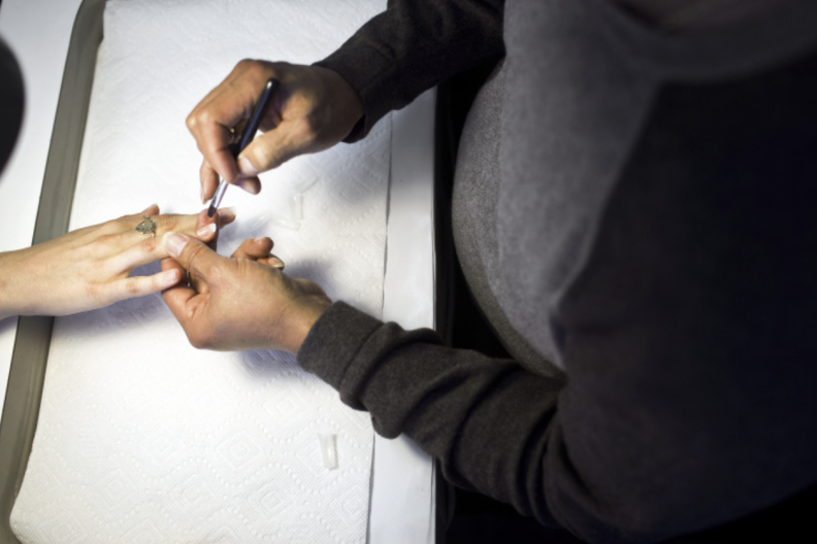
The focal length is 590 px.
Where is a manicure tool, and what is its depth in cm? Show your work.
Position in the image: (246, 137)
Opposite edges: (207, 216), (274, 78)
Size in pixels = √((274 − 207)² + (216 − 78)²) = 153 px
Actual size ≈ 12.5 cm
Depth = focal length × actual size / size in pixels = 590 × 12.5 / 153 = 48.2 cm
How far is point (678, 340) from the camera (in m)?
0.299
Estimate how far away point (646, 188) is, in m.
0.291
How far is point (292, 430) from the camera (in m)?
0.538
